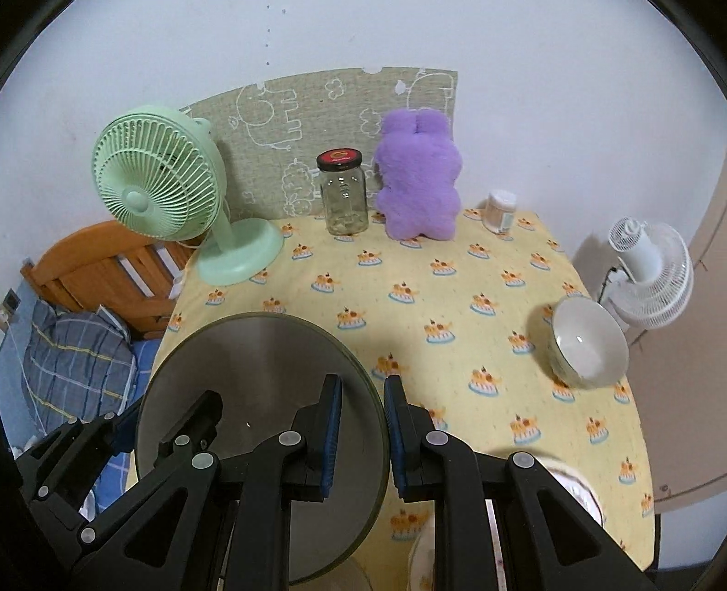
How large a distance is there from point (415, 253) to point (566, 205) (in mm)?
426

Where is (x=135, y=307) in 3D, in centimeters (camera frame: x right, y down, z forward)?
(-73.6, 2.7, 70.0)

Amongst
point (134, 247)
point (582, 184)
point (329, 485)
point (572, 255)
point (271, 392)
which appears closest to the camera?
point (329, 485)

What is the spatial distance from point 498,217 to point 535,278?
0.13m

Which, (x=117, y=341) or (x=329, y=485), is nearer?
(x=329, y=485)

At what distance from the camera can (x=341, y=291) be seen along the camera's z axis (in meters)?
0.41

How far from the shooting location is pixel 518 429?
0.26 m

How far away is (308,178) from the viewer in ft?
1.62

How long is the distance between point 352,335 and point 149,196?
31.1 cm

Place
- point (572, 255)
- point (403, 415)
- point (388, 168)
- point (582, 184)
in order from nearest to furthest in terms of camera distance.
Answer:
point (403, 415)
point (388, 168)
point (582, 184)
point (572, 255)

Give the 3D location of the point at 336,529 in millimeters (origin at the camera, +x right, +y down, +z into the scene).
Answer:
(-11, 95, 86)

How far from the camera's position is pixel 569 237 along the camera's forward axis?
1.929 feet

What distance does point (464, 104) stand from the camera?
1.258 ft

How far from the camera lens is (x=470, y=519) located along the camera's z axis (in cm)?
4.4

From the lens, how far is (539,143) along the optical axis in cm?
42.0

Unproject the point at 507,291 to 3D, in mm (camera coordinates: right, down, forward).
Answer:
(215, -9, 386)

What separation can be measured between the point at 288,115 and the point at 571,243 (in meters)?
0.73

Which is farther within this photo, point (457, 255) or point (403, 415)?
point (457, 255)

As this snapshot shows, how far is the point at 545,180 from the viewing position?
47.8 centimetres

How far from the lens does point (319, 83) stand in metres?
0.36

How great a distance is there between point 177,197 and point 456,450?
352mm

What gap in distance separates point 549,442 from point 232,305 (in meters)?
0.47

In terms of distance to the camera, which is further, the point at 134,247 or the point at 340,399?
the point at 134,247
